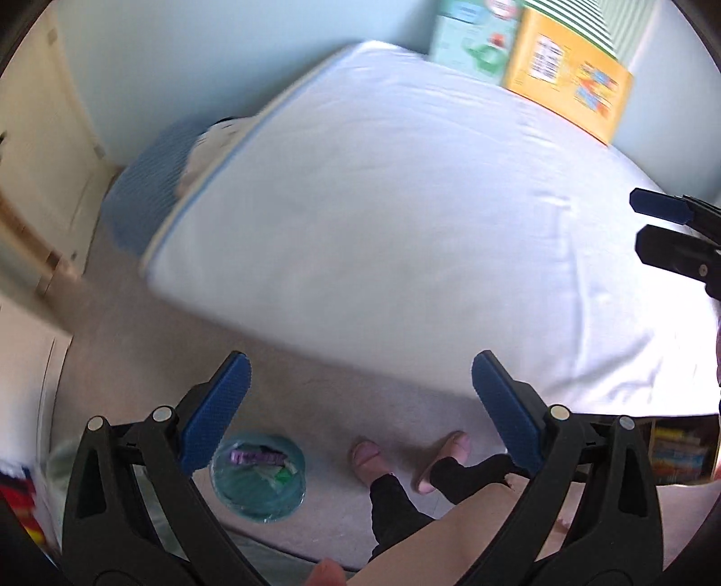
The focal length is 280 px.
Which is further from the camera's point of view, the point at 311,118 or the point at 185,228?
the point at 311,118

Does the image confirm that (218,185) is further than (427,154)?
No

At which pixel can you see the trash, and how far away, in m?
(258, 458), 0.620 m

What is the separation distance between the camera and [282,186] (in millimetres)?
241

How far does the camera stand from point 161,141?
27.88 inches

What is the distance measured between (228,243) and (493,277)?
223mm

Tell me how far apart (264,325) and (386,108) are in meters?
0.317

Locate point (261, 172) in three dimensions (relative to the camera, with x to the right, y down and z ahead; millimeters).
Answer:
(-101, -110, 248)

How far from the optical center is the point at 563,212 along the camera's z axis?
10.76 inches

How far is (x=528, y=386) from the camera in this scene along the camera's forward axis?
79 mm

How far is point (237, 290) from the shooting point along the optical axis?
191mm

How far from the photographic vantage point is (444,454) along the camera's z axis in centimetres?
74.2

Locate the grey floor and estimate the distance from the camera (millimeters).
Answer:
(316, 397), 833 millimeters

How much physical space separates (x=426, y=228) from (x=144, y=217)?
0.758m

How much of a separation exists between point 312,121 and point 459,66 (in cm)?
42.1

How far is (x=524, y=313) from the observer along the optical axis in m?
0.206

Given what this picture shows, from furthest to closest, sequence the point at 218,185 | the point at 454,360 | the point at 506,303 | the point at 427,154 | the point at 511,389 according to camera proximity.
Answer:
the point at 427,154, the point at 218,185, the point at 506,303, the point at 454,360, the point at 511,389

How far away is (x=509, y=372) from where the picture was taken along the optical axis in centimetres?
18.3

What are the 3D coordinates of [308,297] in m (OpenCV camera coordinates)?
(-0.039, 0.010, 0.196)
